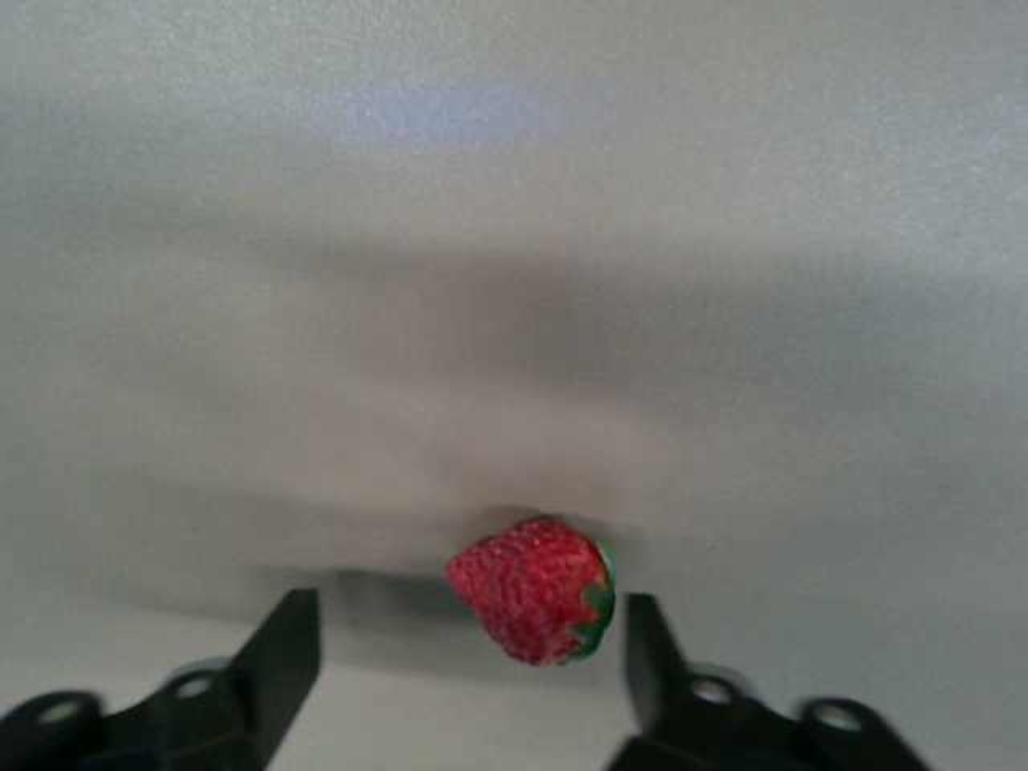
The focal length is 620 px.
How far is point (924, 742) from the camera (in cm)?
17.8
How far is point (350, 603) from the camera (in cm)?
16.0
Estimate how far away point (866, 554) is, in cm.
15.7
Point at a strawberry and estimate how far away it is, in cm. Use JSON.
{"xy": [530, 585], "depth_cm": 13.4}
